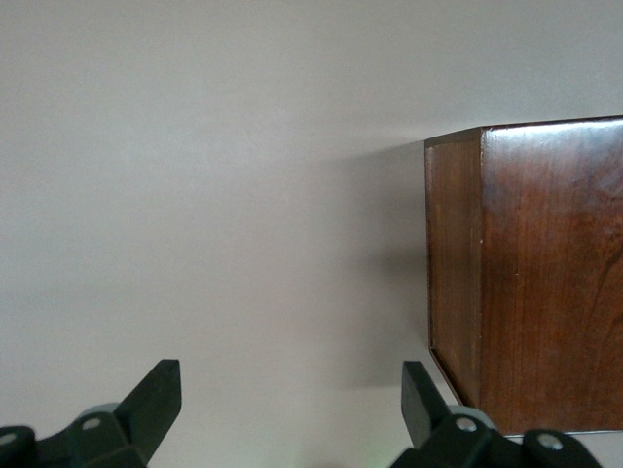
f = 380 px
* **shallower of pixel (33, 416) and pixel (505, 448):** pixel (505, 448)
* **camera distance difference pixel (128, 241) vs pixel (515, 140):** 10 inches
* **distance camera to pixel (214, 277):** 25 inches
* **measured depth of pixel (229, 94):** 22 inches
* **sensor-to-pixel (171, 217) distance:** 24 inches
